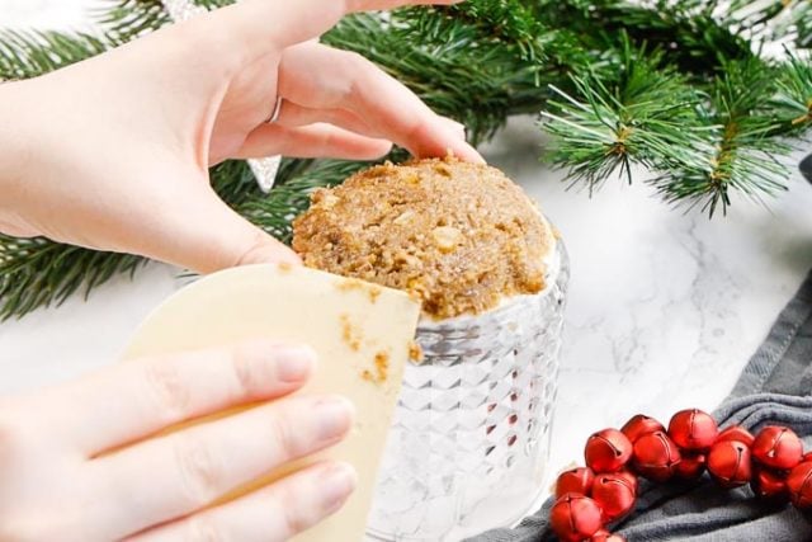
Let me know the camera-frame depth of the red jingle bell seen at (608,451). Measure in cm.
56.0 cm.
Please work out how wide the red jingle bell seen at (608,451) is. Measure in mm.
16 mm.
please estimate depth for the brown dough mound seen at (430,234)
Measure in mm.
528 mm.
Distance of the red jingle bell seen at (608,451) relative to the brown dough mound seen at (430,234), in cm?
9.7 cm.
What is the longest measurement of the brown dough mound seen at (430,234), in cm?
8.0 cm.
